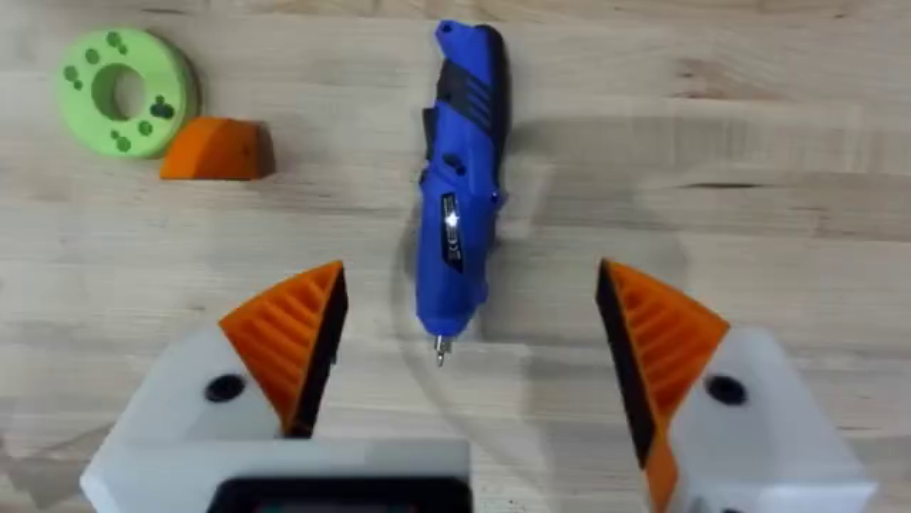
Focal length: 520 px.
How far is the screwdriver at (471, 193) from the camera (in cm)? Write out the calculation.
True size ≈ 5.4 cm
Edge pixels: (420, 190), (503, 196)
Size in the image = √((503 - 420)² + (196 - 190)²) = 83 px
Distance from the camera = focal length × true size / size in the image = 520 × 5.4 / 83 = 33.8 cm
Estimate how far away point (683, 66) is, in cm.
35.3
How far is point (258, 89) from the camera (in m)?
0.37
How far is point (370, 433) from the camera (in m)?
0.40
